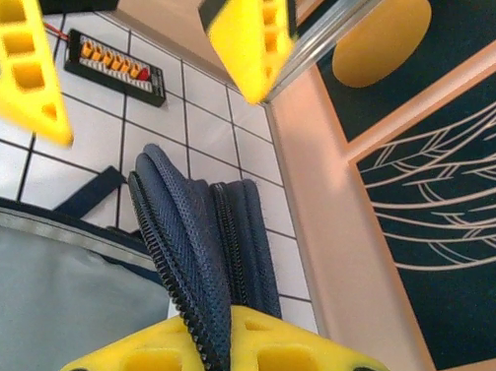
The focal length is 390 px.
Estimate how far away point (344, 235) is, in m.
0.591
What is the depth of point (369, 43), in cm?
67.4
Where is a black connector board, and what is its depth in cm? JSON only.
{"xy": [93, 60], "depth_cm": 50.6}
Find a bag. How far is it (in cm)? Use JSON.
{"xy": [11, 289], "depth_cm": 24.1}
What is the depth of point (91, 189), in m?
0.415
